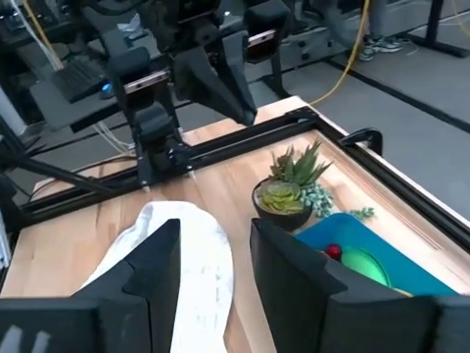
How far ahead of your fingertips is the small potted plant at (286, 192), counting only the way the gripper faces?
360 millimetres

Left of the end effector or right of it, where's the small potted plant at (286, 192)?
Right

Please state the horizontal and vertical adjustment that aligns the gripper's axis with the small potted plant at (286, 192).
Right 139 millimetres; down 141 millimetres

